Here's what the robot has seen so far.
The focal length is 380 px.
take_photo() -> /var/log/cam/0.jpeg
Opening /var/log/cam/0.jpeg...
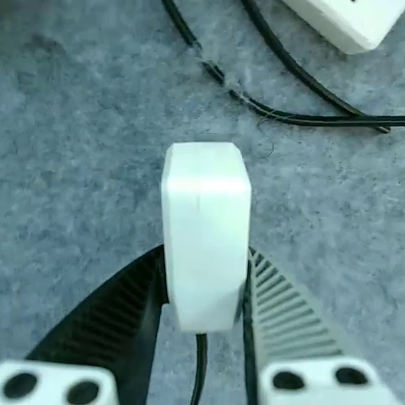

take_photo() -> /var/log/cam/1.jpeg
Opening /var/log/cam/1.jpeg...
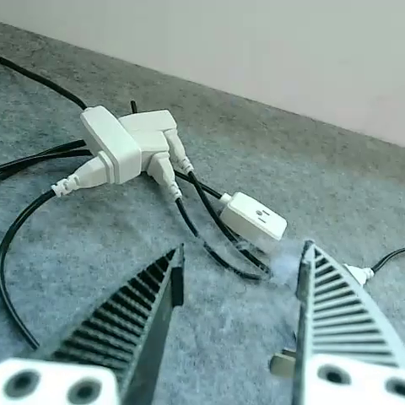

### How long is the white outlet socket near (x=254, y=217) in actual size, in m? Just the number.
0.055

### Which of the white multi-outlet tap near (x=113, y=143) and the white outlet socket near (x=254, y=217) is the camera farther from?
white outlet socket

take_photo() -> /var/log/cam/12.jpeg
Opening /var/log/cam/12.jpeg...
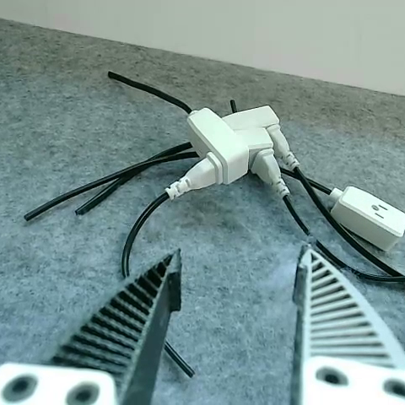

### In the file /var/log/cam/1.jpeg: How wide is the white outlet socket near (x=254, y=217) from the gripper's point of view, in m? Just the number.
0.032

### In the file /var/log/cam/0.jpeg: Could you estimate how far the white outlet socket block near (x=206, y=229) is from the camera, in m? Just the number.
0.101

